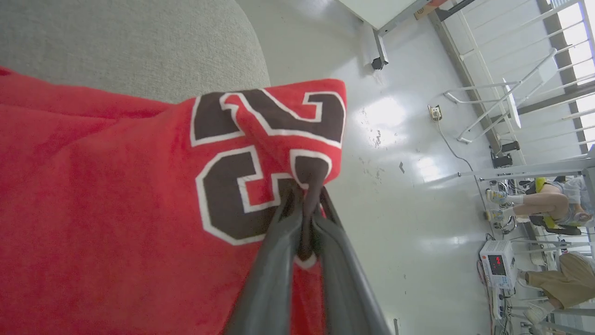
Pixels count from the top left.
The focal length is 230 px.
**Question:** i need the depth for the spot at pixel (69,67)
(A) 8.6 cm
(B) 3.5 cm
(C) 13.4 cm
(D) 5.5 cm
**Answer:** C

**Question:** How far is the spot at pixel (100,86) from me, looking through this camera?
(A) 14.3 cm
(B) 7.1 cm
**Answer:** A

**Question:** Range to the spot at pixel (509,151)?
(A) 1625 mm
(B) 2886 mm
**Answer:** B

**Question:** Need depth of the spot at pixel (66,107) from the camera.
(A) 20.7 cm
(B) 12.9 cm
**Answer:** B

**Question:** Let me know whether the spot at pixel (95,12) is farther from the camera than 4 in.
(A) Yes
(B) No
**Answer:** A

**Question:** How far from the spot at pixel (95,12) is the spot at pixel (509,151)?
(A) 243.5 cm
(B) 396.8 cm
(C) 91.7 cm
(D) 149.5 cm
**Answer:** B

